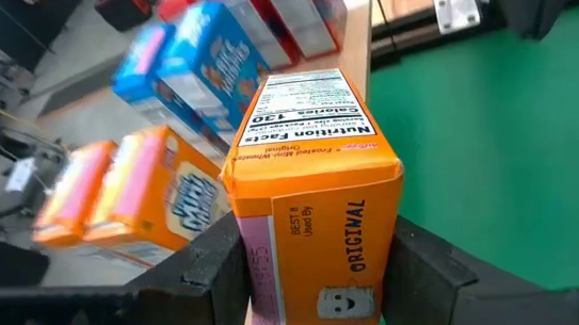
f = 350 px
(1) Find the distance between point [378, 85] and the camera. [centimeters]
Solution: 51.2
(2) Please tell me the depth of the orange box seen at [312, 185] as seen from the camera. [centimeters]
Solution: 7.4
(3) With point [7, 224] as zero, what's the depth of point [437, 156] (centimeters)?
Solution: -213.8
